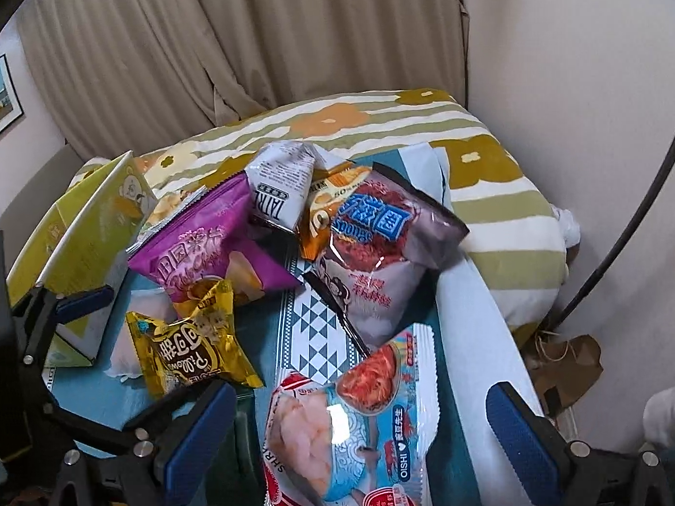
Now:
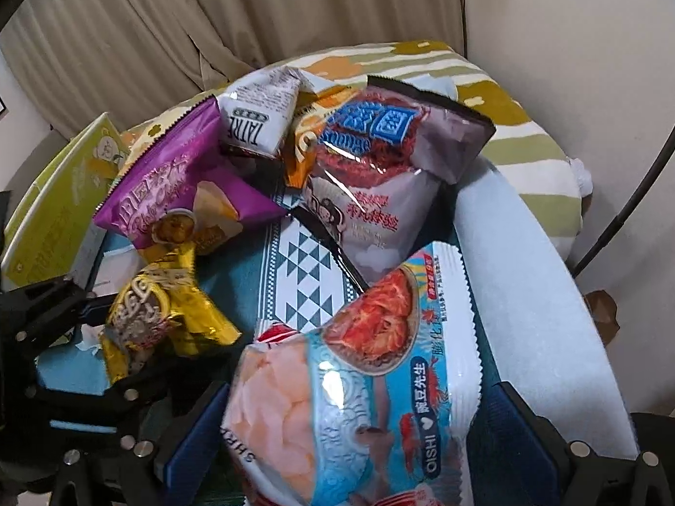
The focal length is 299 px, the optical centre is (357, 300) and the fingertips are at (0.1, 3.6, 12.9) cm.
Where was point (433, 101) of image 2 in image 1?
[423, 199]
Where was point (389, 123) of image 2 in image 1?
[387, 222]
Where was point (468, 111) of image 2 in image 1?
[449, 214]
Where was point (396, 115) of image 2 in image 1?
[394, 215]
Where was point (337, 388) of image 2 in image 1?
[346, 422]
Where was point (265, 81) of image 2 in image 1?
[285, 158]
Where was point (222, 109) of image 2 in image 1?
[251, 184]
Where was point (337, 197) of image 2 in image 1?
[345, 278]
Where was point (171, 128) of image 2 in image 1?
[206, 195]
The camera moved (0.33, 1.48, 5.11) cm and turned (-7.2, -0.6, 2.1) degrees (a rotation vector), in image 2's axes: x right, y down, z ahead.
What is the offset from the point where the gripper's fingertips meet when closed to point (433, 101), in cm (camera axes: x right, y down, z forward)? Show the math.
In image 1: (423, 199)
Lens distortion: too large to triangulate
Estimated depth ~ 12.7 cm
Right of the camera ~ 4.0 cm
Down from the camera ~ -10.4 cm
Offset = (right, down, depth) - fingertips = (4.0, -10.4, 12.7) - (0.1, 3.6, 12.9) = (3.9, -14.0, -0.2) cm
If I closed now, would that point be between the fingertips? no
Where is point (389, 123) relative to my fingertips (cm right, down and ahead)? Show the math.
In image 1: (387, 222)
Lens distortion: too large to triangulate
Estimated depth ~ 13.6 cm
Right of the camera ~ 1.7 cm
Down from the camera ~ -9.3 cm
Offset = (right, down, depth) - fingertips = (1.7, -9.3, 13.6) - (0.1, 3.6, 12.9) = (1.6, -12.9, 0.7) cm
If I closed now, would that point be between the fingertips? no
